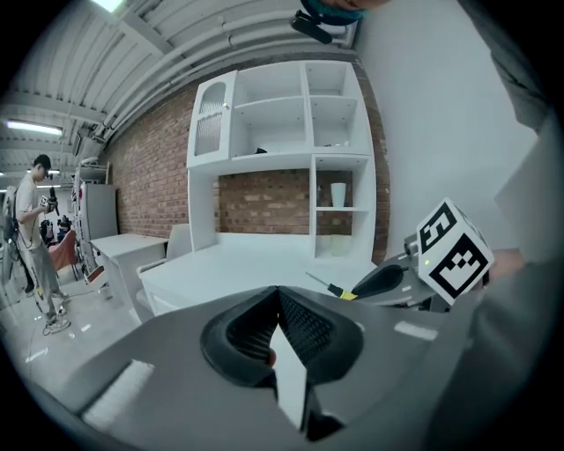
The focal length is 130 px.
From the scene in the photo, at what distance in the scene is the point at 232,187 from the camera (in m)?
0.972

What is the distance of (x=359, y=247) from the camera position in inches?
26.75

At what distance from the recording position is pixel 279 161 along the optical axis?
683mm

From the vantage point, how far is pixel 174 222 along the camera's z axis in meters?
1.101

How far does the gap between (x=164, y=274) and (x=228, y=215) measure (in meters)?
0.639

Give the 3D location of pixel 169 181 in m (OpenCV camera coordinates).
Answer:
(-1.113, -0.429, 1.056)

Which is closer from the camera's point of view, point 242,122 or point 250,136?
point 242,122

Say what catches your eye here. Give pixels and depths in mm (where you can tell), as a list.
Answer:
- screwdriver (337,290): 193 mm
- person (34,233)

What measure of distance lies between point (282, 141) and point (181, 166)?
3.168ft

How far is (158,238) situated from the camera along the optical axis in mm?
1099

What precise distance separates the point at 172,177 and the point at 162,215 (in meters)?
0.413

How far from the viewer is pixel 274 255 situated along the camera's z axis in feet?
2.340

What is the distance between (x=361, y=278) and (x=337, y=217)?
0.533 m

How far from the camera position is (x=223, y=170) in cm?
78.8

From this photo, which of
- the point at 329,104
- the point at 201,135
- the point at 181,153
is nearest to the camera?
the point at 329,104

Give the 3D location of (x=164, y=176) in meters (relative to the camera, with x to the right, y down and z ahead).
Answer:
(-1.207, -0.490, 1.061)

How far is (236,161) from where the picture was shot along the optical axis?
0.651 meters

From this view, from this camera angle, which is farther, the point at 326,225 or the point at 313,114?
the point at 326,225
